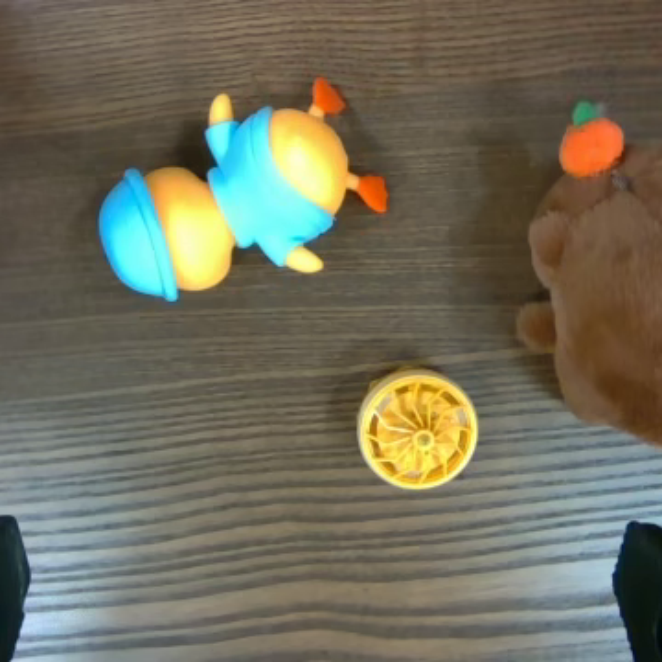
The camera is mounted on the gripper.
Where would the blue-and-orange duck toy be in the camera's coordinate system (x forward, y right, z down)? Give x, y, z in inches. (9.1, -1.5, -2.0)
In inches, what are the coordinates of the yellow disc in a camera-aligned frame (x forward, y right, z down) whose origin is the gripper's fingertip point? (6.1, 1.5, 0.3)
